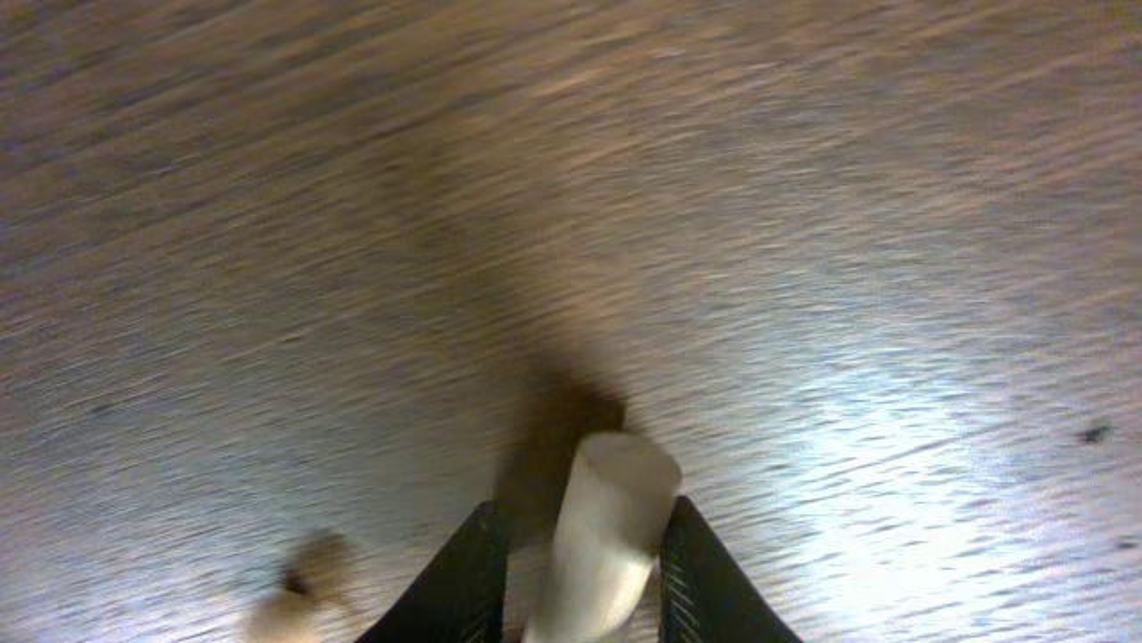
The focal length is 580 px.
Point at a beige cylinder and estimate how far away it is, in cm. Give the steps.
Pixel: (625, 483)
Edge pixels: (555, 531), (653, 559)
Size in pixels = √((653 − 555)² + (559 − 531)²) = 102 px
True size ≈ 1.5 cm
Depth = focal length × true size ÷ size in pixels = 580 × 1.5 ÷ 102 = 8.5 cm
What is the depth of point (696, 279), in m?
0.087
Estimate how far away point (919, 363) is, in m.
0.090
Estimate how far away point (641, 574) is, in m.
0.084
